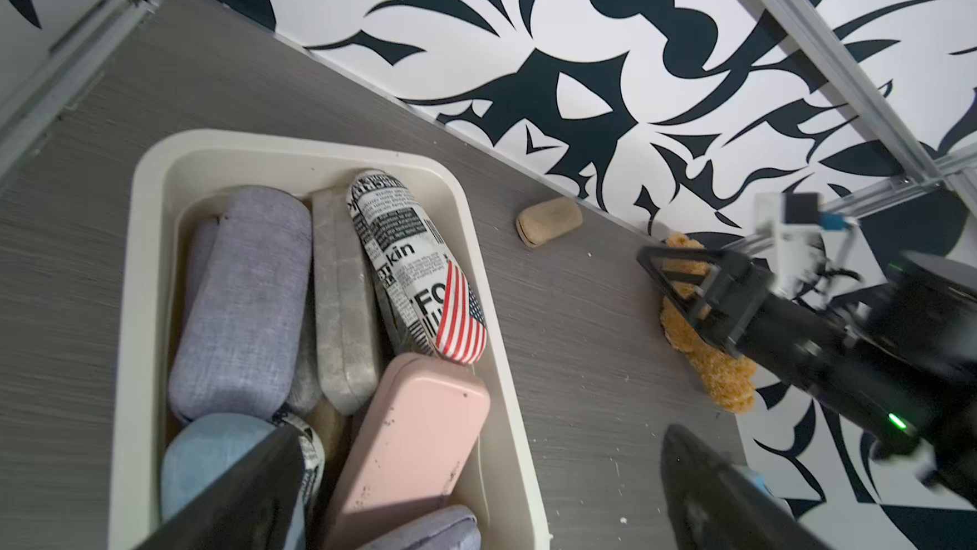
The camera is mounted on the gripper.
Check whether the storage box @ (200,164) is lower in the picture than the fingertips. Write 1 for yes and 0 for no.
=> 0.
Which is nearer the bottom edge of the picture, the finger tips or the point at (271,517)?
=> The point at (271,517) is nearer the bottom of the picture than the finger tips.
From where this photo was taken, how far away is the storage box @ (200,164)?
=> Roughly 23.6 cm.
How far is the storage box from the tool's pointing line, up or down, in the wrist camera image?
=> Nudge it 2.1 cm up.
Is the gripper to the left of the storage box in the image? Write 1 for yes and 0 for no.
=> 0
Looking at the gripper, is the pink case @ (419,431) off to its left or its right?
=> For the pink case, it's left.
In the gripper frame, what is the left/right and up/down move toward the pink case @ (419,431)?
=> Go 3.2 cm left and 11.5 cm down.
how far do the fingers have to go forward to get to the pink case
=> 9.3 cm or so.
